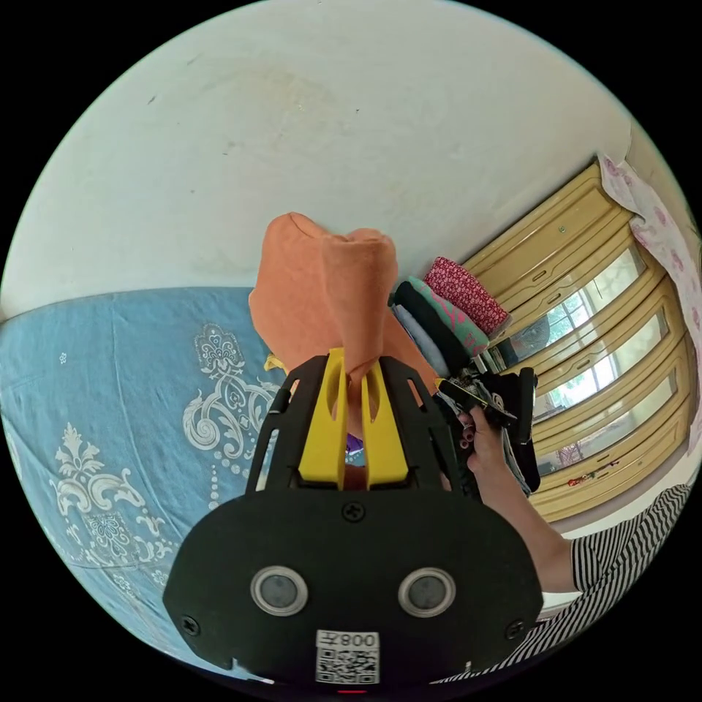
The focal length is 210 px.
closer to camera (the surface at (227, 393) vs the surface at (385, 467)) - the surface at (385, 467)
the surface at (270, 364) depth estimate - 65.1 cm
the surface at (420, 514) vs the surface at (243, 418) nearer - the surface at (420, 514)
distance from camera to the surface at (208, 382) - 50.2 cm
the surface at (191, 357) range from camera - 48.8 cm
